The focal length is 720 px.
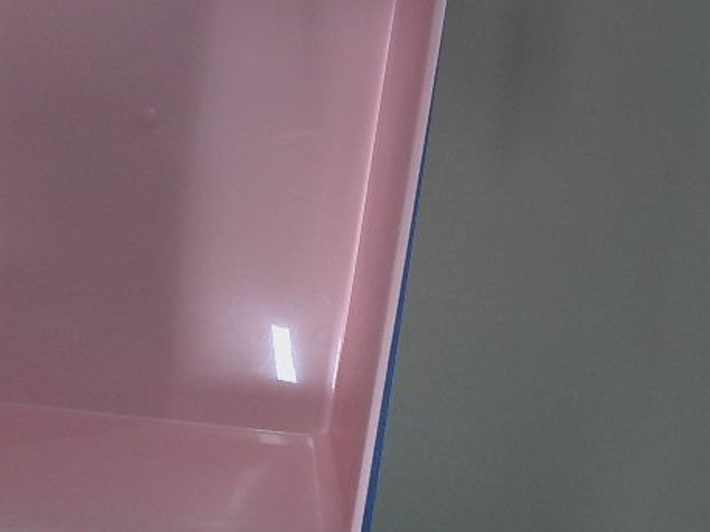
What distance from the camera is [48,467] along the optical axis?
33.6 cm

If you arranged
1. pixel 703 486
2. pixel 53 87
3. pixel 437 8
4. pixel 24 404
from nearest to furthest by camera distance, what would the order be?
pixel 437 8 < pixel 53 87 < pixel 24 404 < pixel 703 486

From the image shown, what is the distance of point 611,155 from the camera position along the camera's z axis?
1.218ft

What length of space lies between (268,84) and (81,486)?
20.2cm

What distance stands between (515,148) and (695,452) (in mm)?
203

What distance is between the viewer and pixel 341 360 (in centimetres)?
37.5

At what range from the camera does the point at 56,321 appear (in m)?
0.372

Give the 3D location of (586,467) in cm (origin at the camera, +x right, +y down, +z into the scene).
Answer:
(12.9, 11.3, 39.9)

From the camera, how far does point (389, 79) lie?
34.0 centimetres

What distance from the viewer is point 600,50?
362 millimetres

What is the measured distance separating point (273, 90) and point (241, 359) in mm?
138

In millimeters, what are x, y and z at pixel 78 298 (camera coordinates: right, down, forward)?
(-137, 16, 371)

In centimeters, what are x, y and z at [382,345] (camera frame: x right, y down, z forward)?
(1.1, 3.1, 28.2)

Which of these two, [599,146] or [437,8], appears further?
[599,146]

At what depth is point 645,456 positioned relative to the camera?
0.399 meters

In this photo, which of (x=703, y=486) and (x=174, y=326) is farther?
(x=703, y=486)

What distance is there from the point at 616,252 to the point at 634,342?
52 millimetres

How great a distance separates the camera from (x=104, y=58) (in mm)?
353

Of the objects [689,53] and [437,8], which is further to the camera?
[689,53]

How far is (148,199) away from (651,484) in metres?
0.315

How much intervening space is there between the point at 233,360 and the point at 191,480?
2.50 inches

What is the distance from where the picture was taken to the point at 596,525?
404 millimetres

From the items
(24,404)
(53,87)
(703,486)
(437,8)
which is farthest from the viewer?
(703,486)
